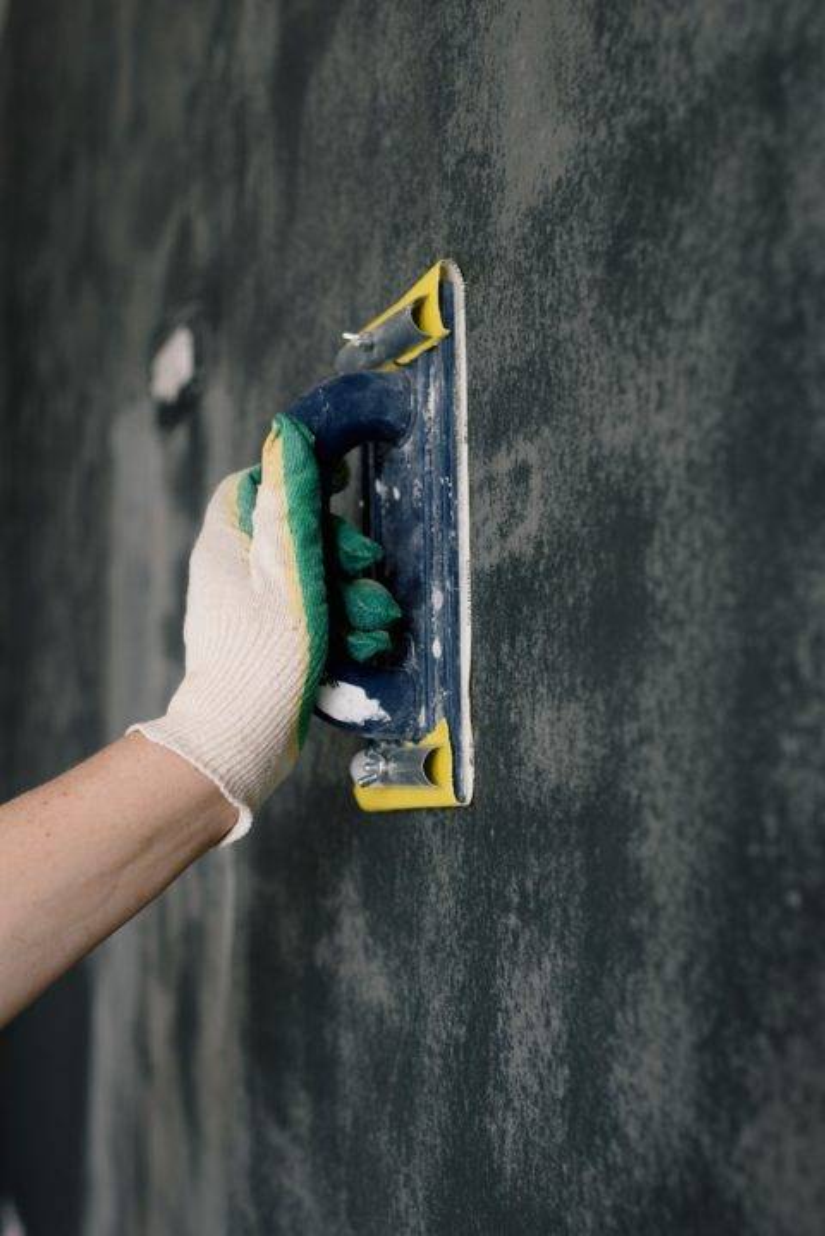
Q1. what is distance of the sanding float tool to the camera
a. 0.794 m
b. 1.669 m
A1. a. 0.794 m

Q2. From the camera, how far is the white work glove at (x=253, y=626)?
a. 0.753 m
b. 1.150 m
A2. a. 0.753 m

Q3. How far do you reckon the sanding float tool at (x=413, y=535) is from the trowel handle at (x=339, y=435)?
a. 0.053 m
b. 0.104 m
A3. a. 0.053 m

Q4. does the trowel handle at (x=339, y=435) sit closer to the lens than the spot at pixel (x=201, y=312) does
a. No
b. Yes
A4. b. Yes

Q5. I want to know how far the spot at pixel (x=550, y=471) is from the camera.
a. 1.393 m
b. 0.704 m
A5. b. 0.704 m

